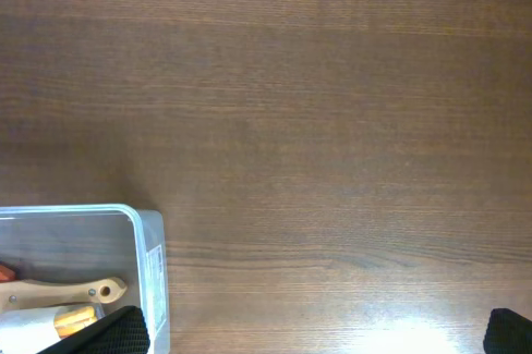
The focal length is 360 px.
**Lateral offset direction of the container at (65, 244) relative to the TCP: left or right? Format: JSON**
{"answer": "left"}

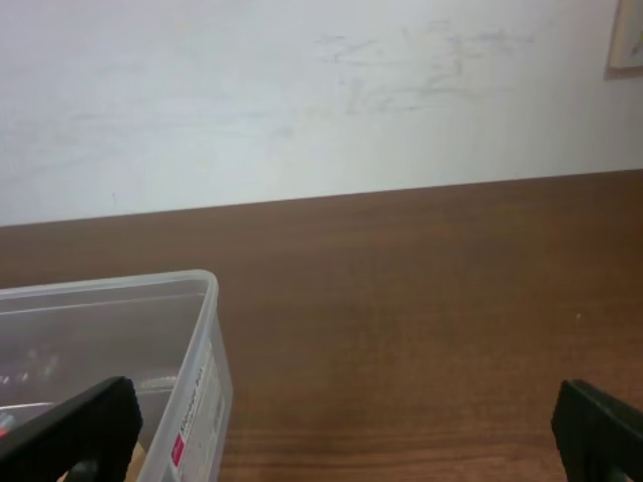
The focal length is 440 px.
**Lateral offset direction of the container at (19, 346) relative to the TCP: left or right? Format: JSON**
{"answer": "left"}

